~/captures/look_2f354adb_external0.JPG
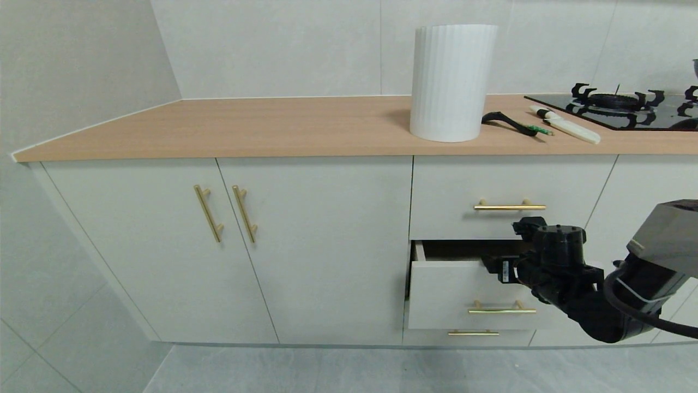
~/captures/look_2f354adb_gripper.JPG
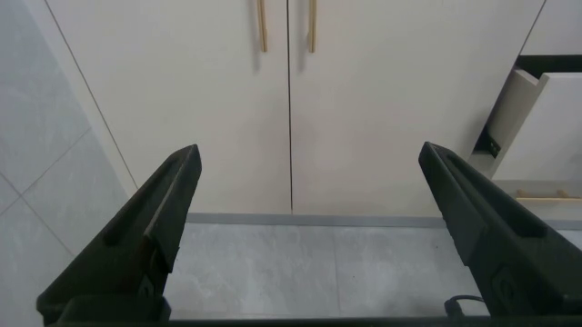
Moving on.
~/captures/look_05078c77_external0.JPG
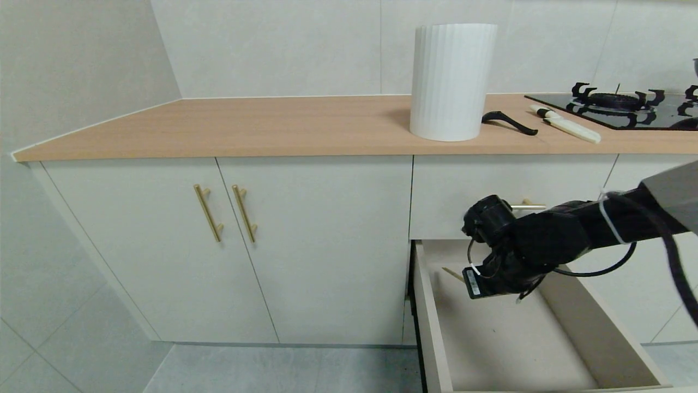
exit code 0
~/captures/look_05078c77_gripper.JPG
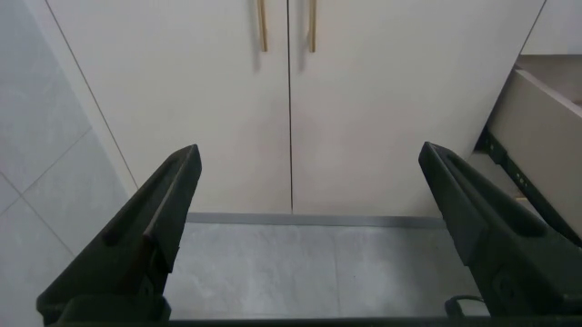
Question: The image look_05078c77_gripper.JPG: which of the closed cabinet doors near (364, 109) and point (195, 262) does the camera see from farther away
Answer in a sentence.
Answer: I'd go with point (195, 262).

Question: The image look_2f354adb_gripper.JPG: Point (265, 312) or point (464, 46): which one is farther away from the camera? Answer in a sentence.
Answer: Point (265, 312) is the farther one.

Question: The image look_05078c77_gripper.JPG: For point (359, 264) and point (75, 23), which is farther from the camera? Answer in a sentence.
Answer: Point (359, 264) is farther.

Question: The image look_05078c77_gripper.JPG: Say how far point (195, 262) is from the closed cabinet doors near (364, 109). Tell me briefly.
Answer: Close to 0.610 meters.

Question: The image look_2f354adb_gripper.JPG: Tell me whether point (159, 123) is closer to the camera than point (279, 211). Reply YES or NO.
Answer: YES

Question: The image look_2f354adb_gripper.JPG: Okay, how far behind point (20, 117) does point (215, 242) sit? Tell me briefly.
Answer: Roughly 0.384 meters.

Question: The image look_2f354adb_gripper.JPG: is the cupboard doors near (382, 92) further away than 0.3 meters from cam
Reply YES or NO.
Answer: YES

